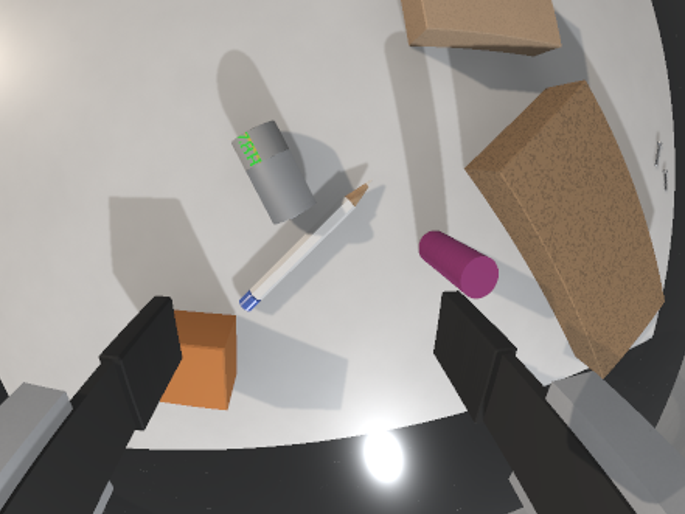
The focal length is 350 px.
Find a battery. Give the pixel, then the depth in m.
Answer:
[274,173], 0.168 m

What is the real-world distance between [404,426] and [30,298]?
0.312m

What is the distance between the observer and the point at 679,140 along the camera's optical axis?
0.226 m

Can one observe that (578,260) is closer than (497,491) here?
Yes

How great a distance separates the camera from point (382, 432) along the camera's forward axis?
255mm

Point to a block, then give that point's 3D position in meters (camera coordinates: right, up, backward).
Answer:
[204, 361], at (-0.073, -0.056, -0.171)

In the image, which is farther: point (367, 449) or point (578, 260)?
point (367, 449)

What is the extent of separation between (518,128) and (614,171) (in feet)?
0.242

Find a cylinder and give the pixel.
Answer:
[458, 264]

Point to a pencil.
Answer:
(303,247)

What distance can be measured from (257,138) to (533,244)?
17.0 cm

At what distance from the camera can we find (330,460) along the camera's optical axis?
25.8 cm

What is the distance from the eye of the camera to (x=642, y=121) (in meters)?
0.215

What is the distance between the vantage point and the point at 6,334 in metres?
0.192

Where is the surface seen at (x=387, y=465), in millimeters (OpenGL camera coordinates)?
(42, -182, -268)

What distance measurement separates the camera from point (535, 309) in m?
0.243

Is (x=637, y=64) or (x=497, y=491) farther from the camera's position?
(x=497, y=491)

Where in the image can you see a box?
[480, 13]

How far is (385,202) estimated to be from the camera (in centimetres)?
20.5

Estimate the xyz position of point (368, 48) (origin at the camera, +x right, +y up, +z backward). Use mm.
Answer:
(17, 121, -179)

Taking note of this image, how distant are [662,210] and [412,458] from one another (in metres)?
0.337

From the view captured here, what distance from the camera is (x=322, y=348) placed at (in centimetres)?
22.6
